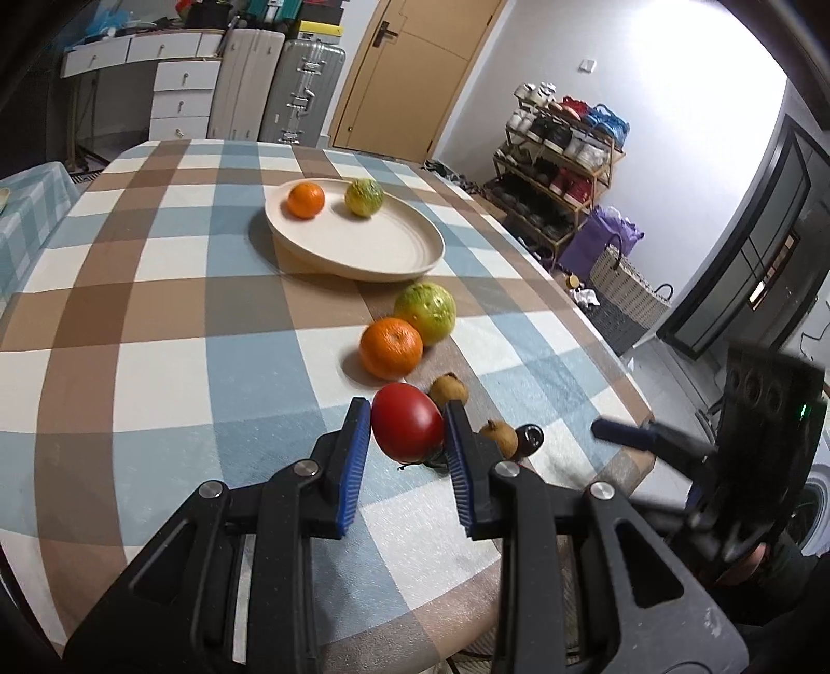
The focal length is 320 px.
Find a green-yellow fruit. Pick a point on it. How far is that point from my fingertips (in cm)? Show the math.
Where the fingertips would meet: pixel (406, 407), depth ≈ 13.1 cm
Green-yellow fruit: pixel (427, 311), depth ≈ 22.4 cm
Forward = object depth - fingertip depth = 22.4 - 13.1 = 9.3 cm
Right of the fingertips ≈ 1.4 cm
Down from the fingertips ≈ -4.4 cm
Total distance = sqrt(forward^2 + right^2 + down^2) = sqrt(9.3^2 + 1.4^2 + (-4.4)^2) = 10.4 cm
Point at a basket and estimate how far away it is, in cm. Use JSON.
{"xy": [623, 291], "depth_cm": 94.8}
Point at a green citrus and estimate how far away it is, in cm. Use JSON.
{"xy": [364, 197], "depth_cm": 34.4}
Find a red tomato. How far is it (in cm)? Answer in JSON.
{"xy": [407, 428], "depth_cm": 11.6}
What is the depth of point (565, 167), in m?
1.38
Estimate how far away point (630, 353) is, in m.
1.49
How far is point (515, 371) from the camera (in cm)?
27.8
